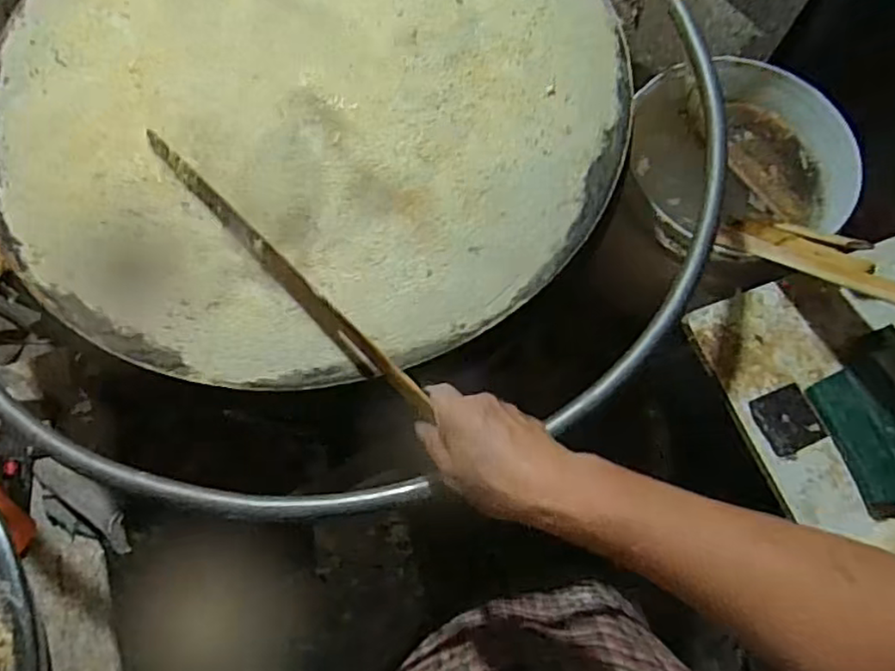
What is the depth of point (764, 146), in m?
0.79
